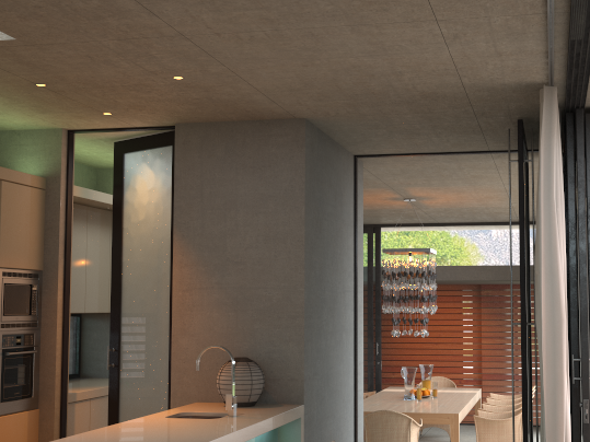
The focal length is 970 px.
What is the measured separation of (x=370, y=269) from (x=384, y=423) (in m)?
6.45

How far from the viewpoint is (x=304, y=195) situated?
6962 mm

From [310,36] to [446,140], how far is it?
323cm

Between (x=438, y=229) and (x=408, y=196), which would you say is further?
(x=438, y=229)

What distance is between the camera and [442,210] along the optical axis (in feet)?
44.8

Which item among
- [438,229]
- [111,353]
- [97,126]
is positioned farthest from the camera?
[438,229]

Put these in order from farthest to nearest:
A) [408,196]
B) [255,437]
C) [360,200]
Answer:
[408,196], [360,200], [255,437]

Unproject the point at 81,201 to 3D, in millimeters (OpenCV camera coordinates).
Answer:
(-1821, -164, 8389)

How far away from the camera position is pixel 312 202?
7.18 metres

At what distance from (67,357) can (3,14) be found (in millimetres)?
3530

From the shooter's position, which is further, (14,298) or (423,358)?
(423,358)

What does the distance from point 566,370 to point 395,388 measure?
7400 millimetres

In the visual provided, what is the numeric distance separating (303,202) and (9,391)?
97.5 inches

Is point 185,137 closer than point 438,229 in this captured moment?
Yes

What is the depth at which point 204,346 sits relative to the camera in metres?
7.06

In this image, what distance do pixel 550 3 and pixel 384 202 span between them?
8.42m

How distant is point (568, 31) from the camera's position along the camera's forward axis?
473cm

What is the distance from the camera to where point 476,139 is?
783 cm

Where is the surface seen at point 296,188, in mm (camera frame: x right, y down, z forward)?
(10, -233, 6984)

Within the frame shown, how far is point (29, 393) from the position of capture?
7.24 meters

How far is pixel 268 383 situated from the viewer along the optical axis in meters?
6.91

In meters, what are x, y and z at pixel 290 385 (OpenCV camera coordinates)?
(-0.03, 1.17, 6.87)

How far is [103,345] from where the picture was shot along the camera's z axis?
9.50m
